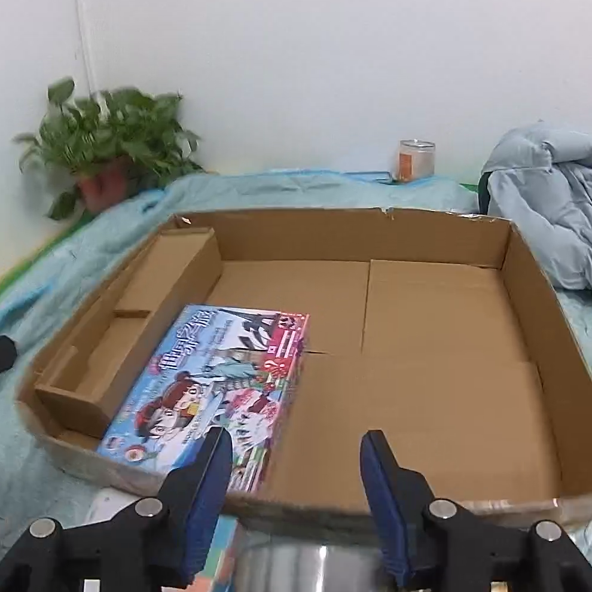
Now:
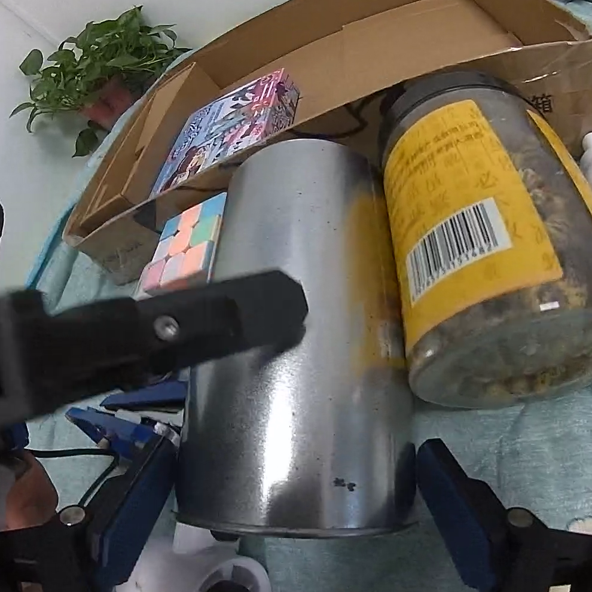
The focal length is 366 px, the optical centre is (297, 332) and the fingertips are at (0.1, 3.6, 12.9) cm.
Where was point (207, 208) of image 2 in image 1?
[217, 538]
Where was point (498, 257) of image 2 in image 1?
out of view
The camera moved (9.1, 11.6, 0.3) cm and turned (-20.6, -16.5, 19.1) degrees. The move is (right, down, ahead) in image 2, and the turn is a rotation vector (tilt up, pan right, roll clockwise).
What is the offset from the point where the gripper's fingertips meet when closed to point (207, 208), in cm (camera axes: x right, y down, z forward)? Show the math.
Match in image 1: (217, 538)
Lens distortion: too large to triangulate
Depth ~ 19.8 cm
Right of the camera ~ -5.2 cm
Down from the camera ~ -7.1 cm
From the fingertips = (right, down, depth) - fingertips = (-5.2, -7.1, 19.8) - (0.1, 3.6, 12.9) = (-5.3, -10.7, 6.9) cm
Between the fingers? no
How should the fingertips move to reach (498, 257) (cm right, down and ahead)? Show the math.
Match in image 1: out of view, so can't triangulate
Depth ~ 8.1 cm
Right of the camera ~ 5.1 cm
Down from the camera ~ -1.9 cm
From the fingertips = (right, down, depth) - fingertips = (5.1, -1.9, 8.1) - (0.1, 3.6, 12.9) = (5.0, -5.5, -4.8) cm
Between the fingers? no
